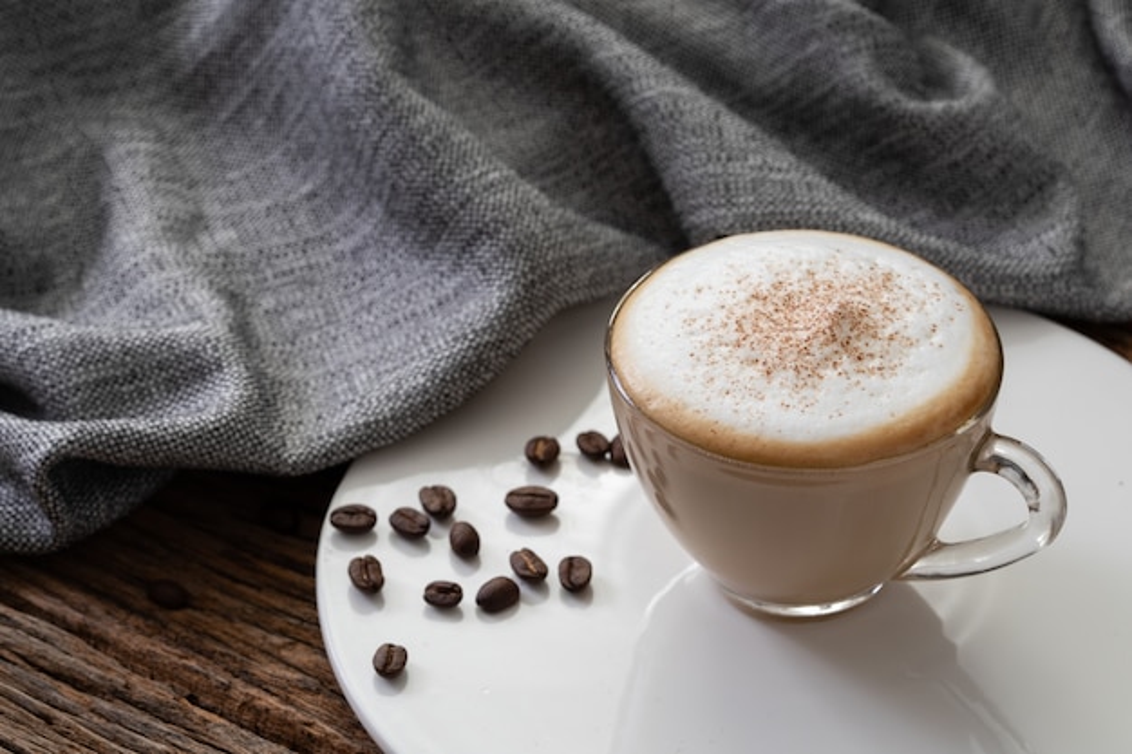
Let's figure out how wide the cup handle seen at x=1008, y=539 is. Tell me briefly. The cup handle seen at x=1008, y=539: about 2.5 centimetres.
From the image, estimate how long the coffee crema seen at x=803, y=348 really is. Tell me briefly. Best guess, 9.2 centimetres.
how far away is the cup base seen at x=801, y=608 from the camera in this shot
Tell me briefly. Its depth is about 50.7 centimetres.
